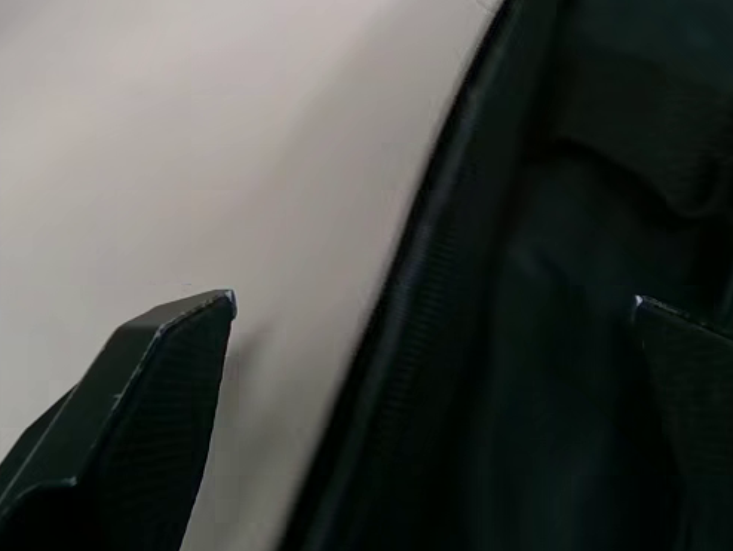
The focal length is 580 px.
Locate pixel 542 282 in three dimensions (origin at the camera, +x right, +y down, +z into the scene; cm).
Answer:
(3.5, 0.1, 11.4)

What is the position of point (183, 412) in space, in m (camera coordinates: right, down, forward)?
(-0.024, 0.018, 0.077)

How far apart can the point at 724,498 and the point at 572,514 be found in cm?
3.2

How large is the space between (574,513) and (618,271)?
4.9cm

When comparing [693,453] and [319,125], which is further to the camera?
[319,125]

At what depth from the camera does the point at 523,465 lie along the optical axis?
0.099 meters

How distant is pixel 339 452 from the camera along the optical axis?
0.093 meters

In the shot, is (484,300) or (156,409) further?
(484,300)

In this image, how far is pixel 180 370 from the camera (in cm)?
7.6

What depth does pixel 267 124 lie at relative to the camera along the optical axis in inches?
5.75

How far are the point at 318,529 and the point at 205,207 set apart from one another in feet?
0.247

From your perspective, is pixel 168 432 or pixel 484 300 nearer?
pixel 168 432

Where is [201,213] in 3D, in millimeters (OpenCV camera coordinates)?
(-36, -14, 129)

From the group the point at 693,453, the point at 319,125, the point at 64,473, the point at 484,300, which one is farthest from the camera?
the point at 319,125

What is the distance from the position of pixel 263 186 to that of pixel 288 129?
0.064 ft

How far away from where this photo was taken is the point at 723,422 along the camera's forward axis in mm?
72

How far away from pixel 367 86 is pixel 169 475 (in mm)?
119

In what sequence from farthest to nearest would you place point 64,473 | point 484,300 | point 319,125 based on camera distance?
point 319,125
point 484,300
point 64,473

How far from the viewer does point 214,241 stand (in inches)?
4.93

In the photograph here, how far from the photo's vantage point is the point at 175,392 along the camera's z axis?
7.5 cm

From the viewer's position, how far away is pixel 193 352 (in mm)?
81

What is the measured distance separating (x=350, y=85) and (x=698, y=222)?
0.094 metres

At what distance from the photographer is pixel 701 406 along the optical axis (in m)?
0.077
